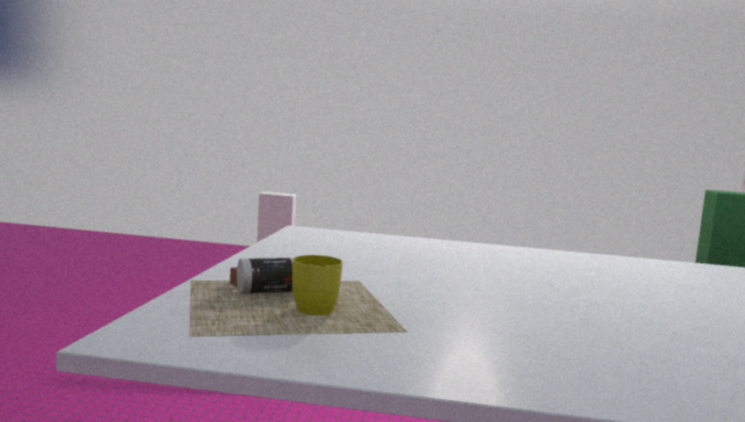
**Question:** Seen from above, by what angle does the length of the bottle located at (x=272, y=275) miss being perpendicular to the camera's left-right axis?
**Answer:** 67°.

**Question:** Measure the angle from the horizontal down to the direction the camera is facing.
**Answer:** 8°.

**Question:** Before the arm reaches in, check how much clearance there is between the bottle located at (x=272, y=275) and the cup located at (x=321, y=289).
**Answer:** 5 cm.

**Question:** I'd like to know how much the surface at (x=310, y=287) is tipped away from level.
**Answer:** 85°.

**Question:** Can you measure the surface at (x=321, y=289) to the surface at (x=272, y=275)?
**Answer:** 15 cm.

